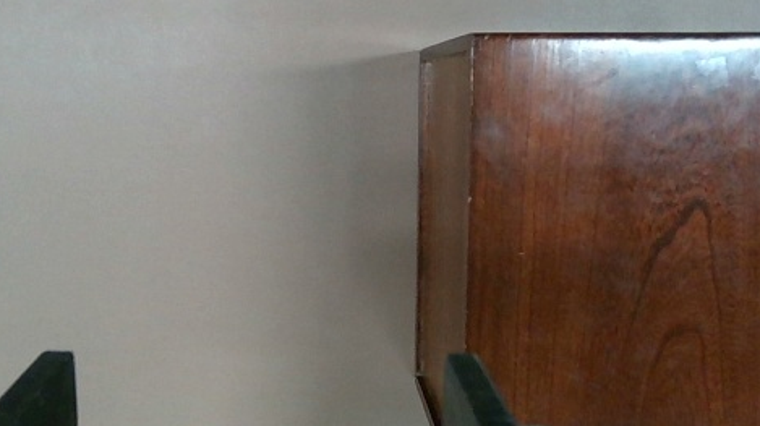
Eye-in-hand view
Question: The block at (614, 182) left of the gripper?
Answer: No

Question: Need the vertical delta between the gripper's pointing axis and the block at (614, 182) in end-effector coordinates.
Answer: 1.7 centimeters up

Question: Would a 10 centimeters advance of the TCP along its approach vector fall short of the block at (614, 182)?
Answer: Yes

